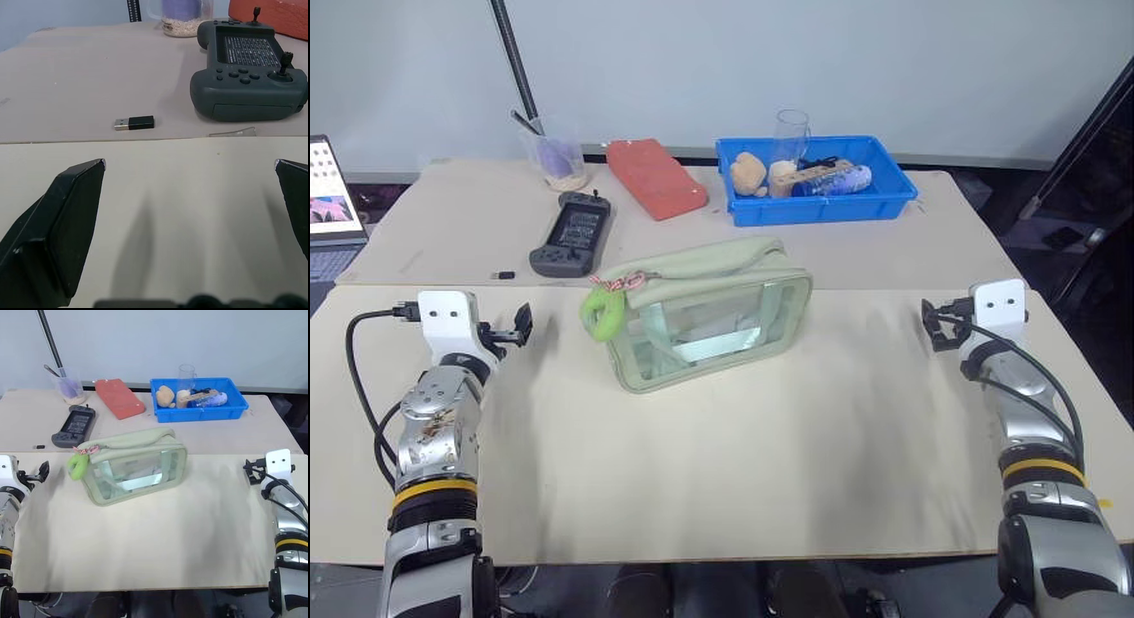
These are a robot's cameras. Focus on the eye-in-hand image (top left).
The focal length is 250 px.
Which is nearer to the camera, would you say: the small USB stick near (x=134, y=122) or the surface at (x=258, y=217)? the surface at (x=258, y=217)
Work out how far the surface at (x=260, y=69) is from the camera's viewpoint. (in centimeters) around 20.2 cm
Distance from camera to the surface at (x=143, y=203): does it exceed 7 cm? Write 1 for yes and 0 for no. 1
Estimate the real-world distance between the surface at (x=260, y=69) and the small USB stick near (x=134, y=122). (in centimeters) around 11.4 cm
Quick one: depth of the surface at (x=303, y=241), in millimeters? around 79 mm
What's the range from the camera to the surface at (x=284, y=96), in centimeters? around 18.7 cm
